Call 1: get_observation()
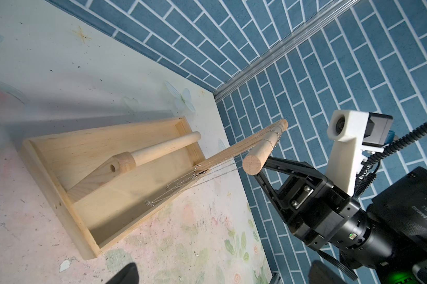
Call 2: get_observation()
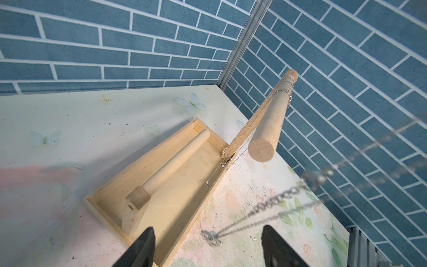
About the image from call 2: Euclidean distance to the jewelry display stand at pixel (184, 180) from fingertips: 9.7 in
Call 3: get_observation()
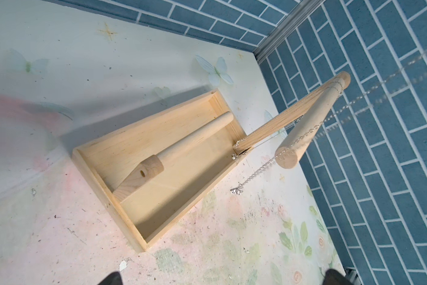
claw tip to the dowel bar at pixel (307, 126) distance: 5.1 in
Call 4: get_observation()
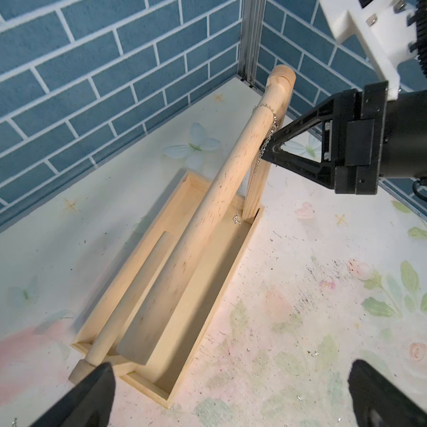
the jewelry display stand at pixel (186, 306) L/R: left
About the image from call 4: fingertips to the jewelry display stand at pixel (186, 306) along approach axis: 8.6 in
